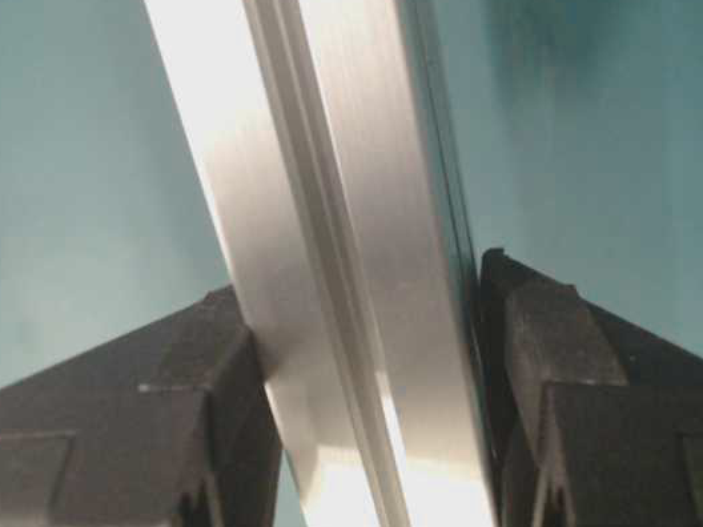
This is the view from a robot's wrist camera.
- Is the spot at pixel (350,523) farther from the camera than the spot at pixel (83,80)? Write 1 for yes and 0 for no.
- 0
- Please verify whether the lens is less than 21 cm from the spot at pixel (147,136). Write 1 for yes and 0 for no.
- 0
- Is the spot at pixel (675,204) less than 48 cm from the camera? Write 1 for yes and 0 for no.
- 1
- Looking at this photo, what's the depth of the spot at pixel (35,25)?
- ~27.1 cm
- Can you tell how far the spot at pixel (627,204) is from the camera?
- ~27.3 cm
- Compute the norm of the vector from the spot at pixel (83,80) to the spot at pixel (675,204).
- ~19.2 cm
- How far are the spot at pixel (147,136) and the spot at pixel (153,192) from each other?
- ~2.0 cm
